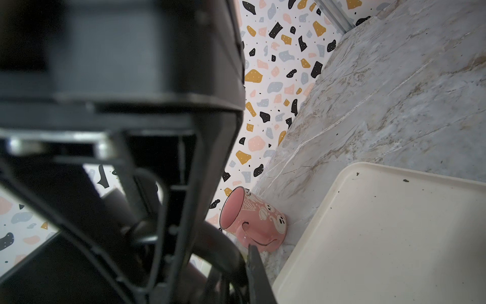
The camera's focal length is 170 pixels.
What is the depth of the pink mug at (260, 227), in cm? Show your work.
True size ≈ 13.9 cm
Endpoints: (224, 203), (282, 242)
Size in the image = √((282 - 224)² + (242 - 203)²) = 70 px
Distance from the camera = focal length × true size / size in the image = 170 × 13.9 / 70 = 33.8 cm
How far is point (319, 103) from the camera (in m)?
0.492
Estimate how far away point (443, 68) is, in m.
0.253
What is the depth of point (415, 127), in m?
0.244
